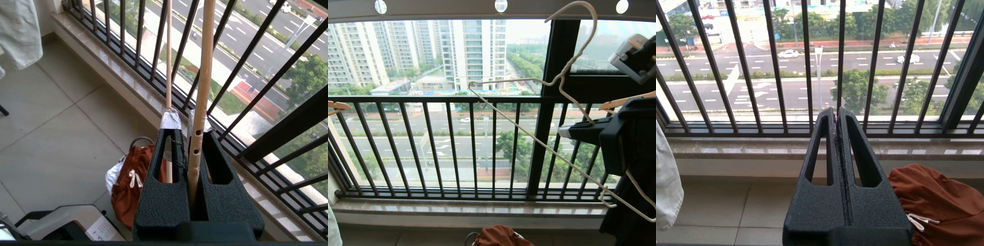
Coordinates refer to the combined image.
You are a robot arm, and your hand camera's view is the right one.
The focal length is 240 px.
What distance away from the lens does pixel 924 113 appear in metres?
1.052

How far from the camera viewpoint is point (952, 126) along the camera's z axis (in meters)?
1.125

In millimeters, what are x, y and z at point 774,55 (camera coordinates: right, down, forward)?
(-172, -257, 905)

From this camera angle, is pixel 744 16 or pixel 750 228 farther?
pixel 750 228

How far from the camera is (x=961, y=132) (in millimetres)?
1110

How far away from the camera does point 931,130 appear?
1126mm

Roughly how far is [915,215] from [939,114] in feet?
1.871

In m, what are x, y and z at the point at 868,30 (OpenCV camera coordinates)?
(0.171, -0.326, 0.843)

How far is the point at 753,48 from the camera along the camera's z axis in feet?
2.952

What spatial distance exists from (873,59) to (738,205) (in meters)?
0.985

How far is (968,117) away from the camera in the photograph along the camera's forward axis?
1.134 metres

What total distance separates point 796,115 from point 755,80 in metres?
0.256

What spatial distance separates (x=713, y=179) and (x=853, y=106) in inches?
34.28

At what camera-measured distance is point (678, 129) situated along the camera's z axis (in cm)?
119.9

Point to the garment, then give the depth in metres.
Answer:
(945, 206), 0.768 metres

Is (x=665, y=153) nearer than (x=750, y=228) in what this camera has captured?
Yes

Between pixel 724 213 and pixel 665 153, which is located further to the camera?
pixel 724 213

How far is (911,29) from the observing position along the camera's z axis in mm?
833
